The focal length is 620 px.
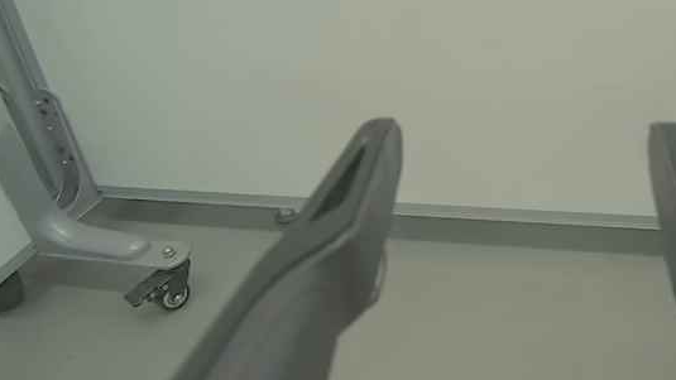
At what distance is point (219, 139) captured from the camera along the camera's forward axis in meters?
0.858

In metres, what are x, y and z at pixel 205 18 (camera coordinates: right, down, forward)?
(-0.151, -0.200, 0.754)

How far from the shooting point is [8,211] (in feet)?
2.800

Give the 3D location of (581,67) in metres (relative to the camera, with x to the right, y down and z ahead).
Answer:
(0.254, -0.126, 0.611)

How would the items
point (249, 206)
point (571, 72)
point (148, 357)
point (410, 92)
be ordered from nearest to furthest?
point (571, 72) → point (410, 92) → point (148, 357) → point (249, 206)

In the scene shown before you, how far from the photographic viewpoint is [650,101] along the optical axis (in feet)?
1.977

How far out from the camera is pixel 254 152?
84.9 cm

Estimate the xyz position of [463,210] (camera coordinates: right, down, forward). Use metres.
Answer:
(0.156, 0.028, 0.782)

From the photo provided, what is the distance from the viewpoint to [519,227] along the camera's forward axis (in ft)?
2.671

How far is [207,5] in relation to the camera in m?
0.742

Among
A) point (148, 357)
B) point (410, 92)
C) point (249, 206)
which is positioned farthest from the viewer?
point (249, 206)

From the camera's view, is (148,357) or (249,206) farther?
(249,206)

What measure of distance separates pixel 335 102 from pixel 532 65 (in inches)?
9.61

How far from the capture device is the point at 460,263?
0.806 m

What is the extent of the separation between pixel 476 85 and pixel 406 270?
26.9 cm

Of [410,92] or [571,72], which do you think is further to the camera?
[410,92]

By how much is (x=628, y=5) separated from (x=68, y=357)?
740mm

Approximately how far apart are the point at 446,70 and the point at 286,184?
0.950 feet

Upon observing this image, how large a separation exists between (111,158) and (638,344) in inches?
28.58

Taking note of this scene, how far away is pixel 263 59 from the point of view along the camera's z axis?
0.759m

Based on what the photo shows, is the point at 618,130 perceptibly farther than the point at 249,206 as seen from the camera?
No

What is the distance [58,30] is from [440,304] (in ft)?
1.894

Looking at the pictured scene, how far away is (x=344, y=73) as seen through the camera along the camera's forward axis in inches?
28.68
